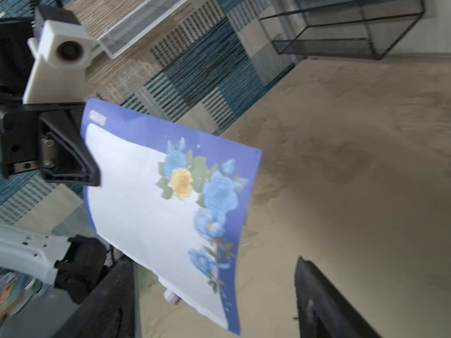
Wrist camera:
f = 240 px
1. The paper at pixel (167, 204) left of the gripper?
Yes
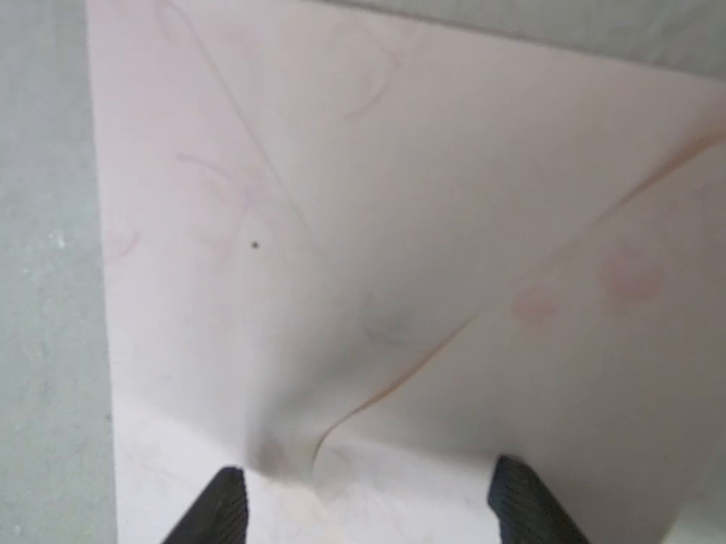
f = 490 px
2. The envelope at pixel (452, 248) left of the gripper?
No
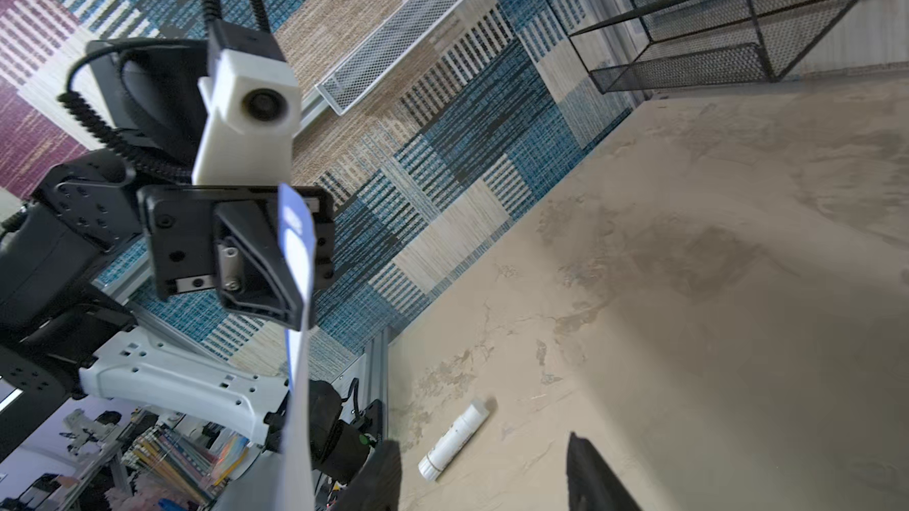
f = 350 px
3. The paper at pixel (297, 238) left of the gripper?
Yes
